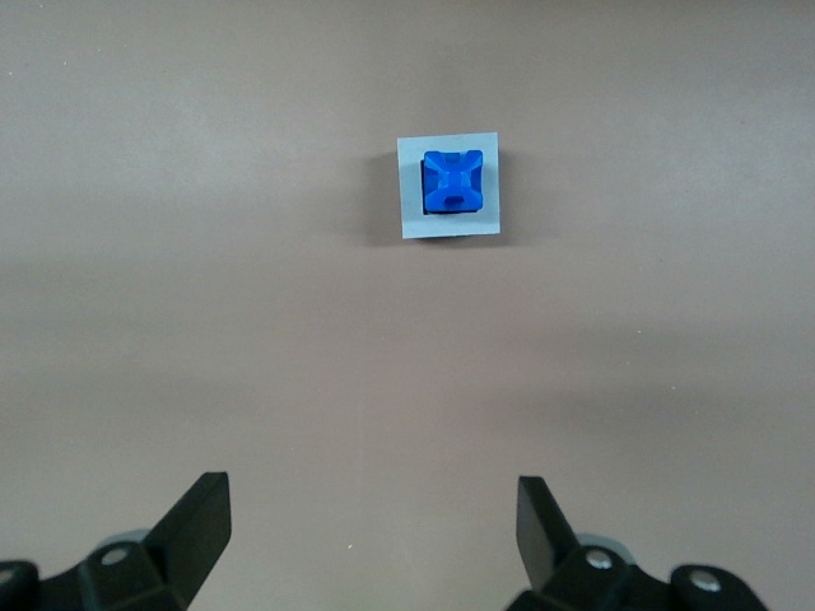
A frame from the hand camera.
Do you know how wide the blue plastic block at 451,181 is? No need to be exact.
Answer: The width across the blue plastic block at 451,181 works out to 5 cm.
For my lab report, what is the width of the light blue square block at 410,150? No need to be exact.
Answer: Measured across, the light blue square block at 410,150 comes to 9 cm.
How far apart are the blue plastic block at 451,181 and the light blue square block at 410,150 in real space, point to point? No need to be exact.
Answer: Measured in 3D, the distance from the blue plastic block at 451,181 to the light blue square block at 410,150 is 8 cm.
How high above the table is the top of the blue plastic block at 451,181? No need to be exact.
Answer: The top of the blue plastic block at 451,181 is 14 cm above the table.
